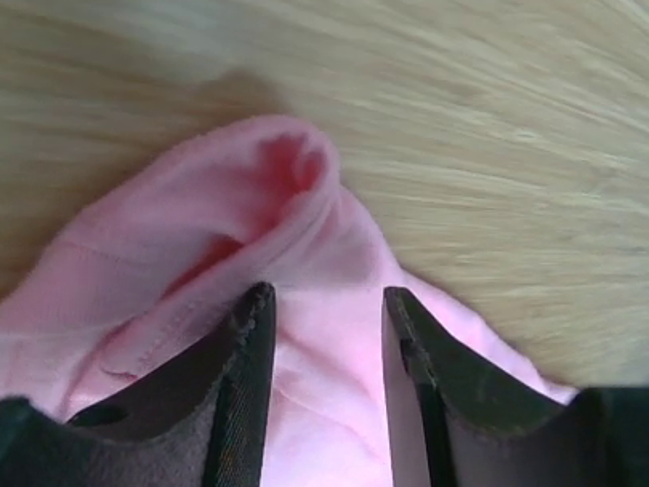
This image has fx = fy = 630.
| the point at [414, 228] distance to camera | 18.0 cm |
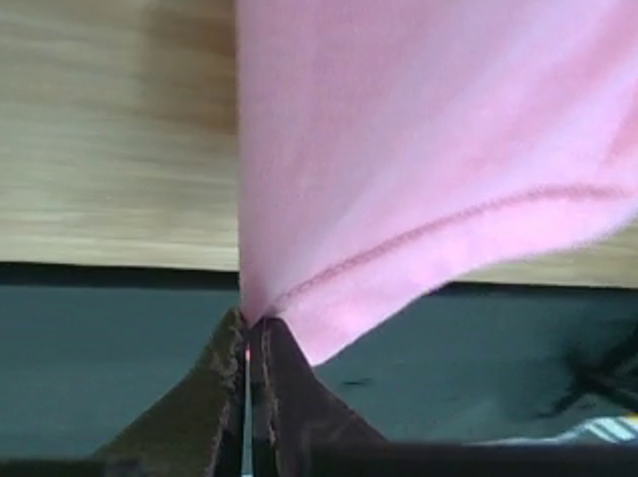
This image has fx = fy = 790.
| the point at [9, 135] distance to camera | 13.1 cm |
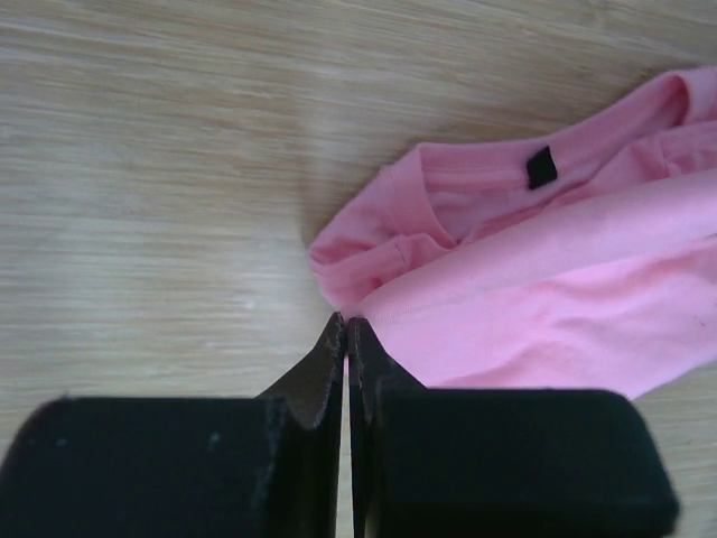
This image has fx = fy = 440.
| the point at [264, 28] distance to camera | 17.5 cm |
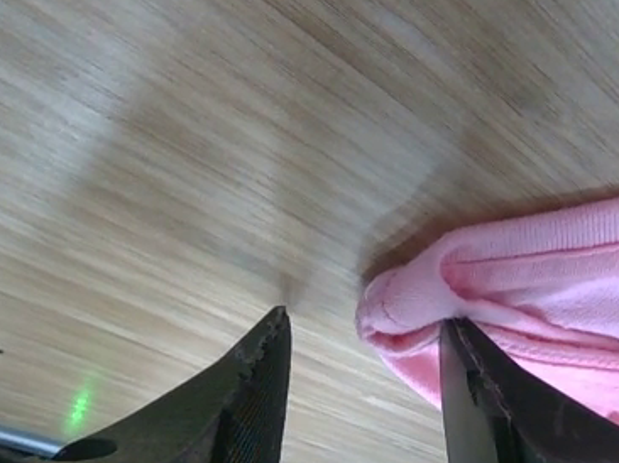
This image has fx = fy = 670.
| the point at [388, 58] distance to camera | 9.4 cm |
